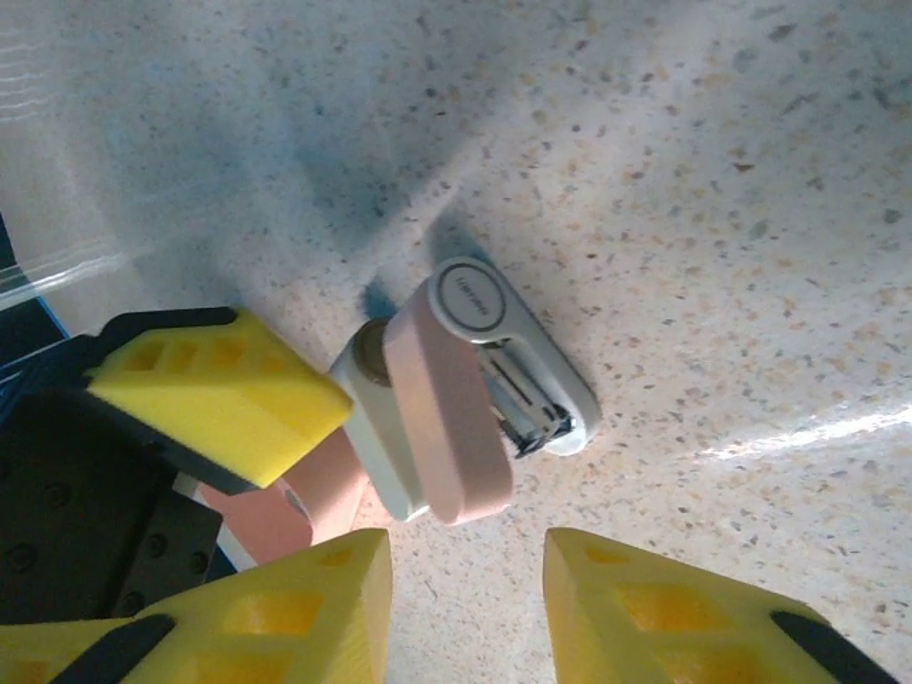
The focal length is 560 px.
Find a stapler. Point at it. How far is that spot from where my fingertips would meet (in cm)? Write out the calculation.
Where the fingertips would meet: at (466, 555), depth ≈ 9.3 cm
Stapler: at (479, 374), depth ≈ 14.5 cm
Ahead = object depth - fingertip depth = 14.5 - 9.3 = 5.2 cm
Right of the fingertips ≈ 0.4 cm
Down from the fingertips ≈ -2.8 cm
Straight-line distance = √(ahead² + right² + down²) = √(5.2² + 0.4² + (-2.8)²) = 5.9 cm
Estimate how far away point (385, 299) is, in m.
0.206
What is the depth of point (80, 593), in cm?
14.0
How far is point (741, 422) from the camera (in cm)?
13.2
